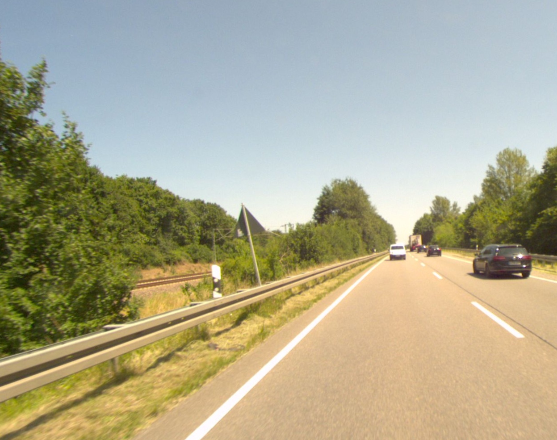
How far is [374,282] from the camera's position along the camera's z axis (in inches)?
705

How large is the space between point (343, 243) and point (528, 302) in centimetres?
3338

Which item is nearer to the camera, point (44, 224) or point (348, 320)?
point (44, 224)

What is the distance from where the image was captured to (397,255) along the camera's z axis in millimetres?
41857

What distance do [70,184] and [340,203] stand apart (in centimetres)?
5725

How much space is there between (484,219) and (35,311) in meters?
61.0

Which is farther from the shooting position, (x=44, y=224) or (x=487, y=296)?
(x=487, y=296)

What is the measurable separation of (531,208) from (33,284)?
3963cm

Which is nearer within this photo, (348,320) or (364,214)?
(348,320)

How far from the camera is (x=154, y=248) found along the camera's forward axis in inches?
3206

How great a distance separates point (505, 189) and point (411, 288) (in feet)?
215

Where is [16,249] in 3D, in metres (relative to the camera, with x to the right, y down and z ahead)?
(-4.16, 0.55, 8.43)

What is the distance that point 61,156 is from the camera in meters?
9.50

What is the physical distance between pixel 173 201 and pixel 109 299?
74.2 meters

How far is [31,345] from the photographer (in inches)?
320

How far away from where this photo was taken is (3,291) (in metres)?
8.18

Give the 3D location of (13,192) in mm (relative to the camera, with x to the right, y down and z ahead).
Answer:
(-4117, -408, 8349)

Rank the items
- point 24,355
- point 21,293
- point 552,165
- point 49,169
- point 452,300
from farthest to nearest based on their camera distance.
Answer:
point 552,165, point 452,300, point 49,169, point 21,293, point 24,355

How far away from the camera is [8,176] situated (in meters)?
9.13

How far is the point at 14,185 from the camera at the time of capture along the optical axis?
913 cm

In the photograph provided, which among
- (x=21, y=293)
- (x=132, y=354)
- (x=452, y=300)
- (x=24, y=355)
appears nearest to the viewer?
(x=132, y=354)

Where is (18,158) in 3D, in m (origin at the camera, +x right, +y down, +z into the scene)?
(-4.51, -1.08, 9.34)

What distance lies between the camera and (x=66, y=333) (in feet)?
27.4
